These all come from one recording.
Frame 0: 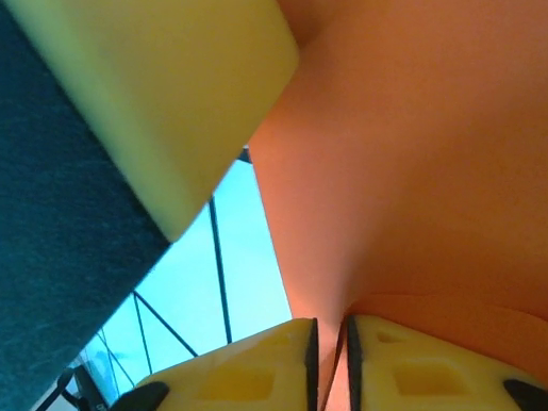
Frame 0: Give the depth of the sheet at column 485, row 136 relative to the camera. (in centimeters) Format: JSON {"result_cm": 6.2}
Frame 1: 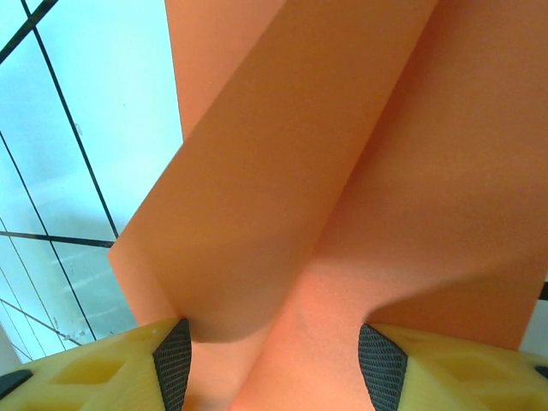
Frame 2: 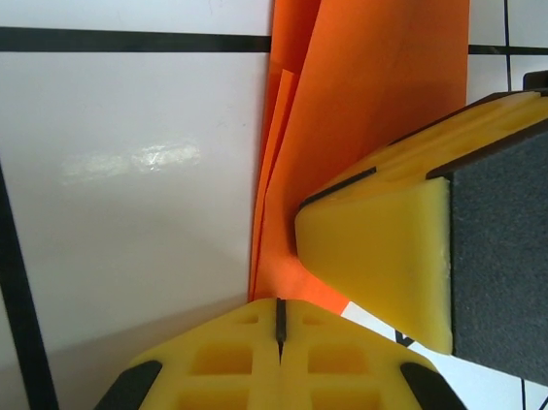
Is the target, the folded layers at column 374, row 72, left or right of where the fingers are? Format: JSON {"result": "right"}
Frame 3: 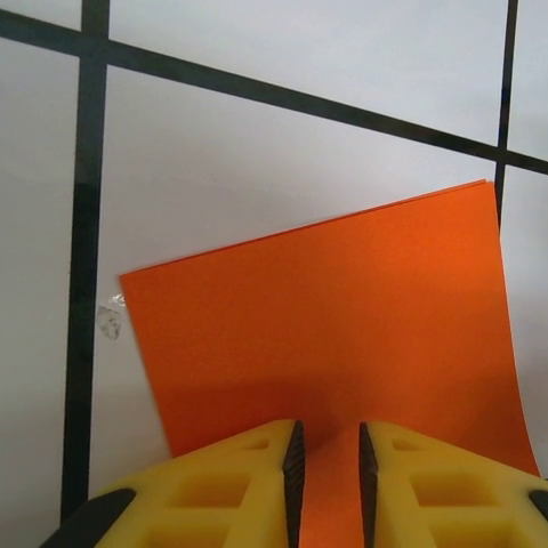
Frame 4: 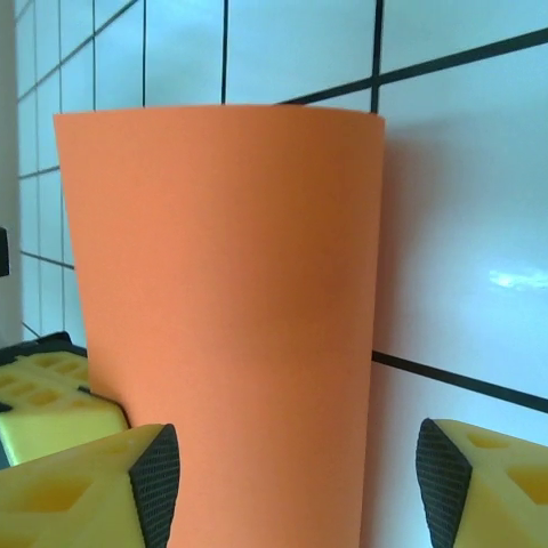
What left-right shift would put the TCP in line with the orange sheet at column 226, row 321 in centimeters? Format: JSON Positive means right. {"right_cm": -1.9}
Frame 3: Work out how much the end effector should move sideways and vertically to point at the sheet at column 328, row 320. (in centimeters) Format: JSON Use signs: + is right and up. {"right_cm": -0.1, "up_cm": 2.0}
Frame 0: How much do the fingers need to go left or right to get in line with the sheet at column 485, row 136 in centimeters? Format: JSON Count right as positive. {"right_cm": 2.2}
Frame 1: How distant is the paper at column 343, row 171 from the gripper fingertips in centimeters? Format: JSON {"result_cm": 4.9}
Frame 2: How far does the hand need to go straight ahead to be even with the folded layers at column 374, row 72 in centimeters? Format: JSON {"result_cm": 5.1}
